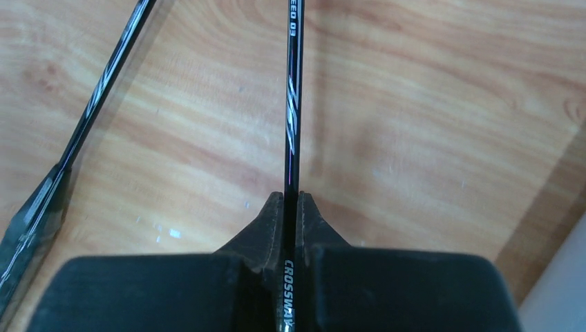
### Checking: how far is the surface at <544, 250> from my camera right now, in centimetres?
14.4 centimetres

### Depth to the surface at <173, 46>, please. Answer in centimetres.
16.1 centimetres

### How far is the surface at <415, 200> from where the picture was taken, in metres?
0.152 metres

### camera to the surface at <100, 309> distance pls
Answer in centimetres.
3.0 centimetres

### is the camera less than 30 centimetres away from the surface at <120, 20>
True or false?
true

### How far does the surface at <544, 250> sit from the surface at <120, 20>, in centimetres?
25.2 centimetres

